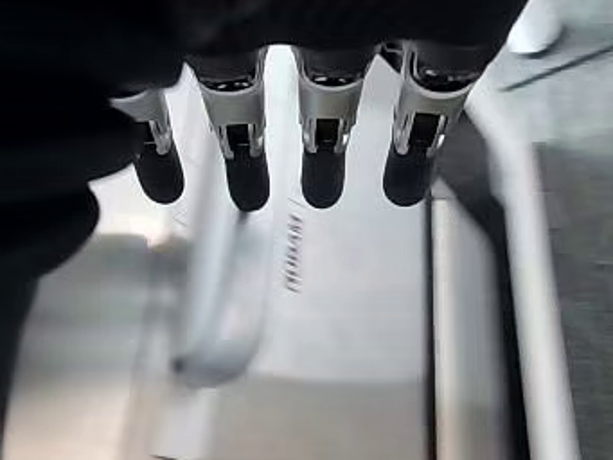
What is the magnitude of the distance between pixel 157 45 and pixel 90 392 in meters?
0.153

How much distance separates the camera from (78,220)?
7.1cm

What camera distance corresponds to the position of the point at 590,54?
777mm

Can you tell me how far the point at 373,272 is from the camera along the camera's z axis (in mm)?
301

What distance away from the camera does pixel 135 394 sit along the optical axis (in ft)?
0.627

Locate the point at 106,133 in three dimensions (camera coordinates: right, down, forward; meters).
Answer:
(-0.024, -0.011, 0.067)

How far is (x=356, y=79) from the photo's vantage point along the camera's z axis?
12.6 centimetres

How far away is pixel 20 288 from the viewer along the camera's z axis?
2.87 inches

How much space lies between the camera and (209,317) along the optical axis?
0.217 m

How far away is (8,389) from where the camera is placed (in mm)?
101

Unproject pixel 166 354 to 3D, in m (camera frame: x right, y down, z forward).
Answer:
(-0.052, 0.046, 0.204)

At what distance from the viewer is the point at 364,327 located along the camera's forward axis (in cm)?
27.8

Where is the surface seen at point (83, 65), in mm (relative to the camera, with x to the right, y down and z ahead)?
(-22, -16, 56)
